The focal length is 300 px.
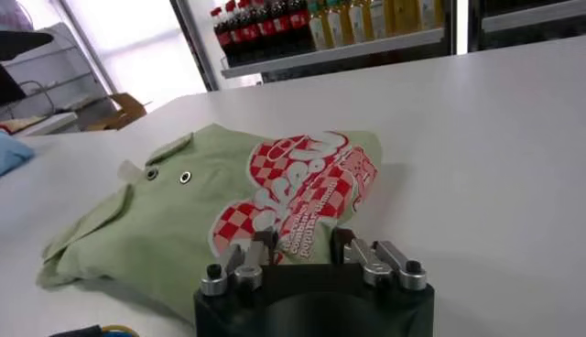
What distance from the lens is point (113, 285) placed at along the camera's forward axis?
0.800 ft

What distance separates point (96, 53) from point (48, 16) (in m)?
0.409

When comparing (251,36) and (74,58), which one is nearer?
(251,36)

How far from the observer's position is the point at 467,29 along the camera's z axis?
792mm

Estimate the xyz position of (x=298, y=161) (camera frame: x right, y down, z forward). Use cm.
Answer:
(0.1, -0.7, 24.9)

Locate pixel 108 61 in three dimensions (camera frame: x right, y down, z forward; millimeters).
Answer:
(-1593, -916, 2520)

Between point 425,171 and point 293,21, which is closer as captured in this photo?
point 425,171

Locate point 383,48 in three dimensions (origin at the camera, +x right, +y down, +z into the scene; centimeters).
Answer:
(28.5, -40.0, 98.1)

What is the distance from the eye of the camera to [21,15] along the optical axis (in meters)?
2.378

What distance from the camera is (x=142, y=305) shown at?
218 millimetres

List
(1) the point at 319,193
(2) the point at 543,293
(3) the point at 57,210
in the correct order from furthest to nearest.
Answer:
(3) the point at 57,210 > (1) the point at 319,193 > (2) the point at 543,293

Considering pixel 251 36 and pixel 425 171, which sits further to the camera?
pixel 251 36

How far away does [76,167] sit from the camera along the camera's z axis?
21.18 inches

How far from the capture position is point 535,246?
17.3 cm

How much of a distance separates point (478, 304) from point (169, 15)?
2408 millimetres

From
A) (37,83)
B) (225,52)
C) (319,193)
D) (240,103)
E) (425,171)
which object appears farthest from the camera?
(37,83)

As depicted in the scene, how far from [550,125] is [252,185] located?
266 mm

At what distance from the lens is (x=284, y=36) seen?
3.716ft

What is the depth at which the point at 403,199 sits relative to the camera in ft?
0.775

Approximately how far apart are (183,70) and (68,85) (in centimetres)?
118.8

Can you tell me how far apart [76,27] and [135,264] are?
300.2cm

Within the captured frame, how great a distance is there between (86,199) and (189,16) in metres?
1.932

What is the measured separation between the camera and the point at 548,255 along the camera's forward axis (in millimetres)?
167
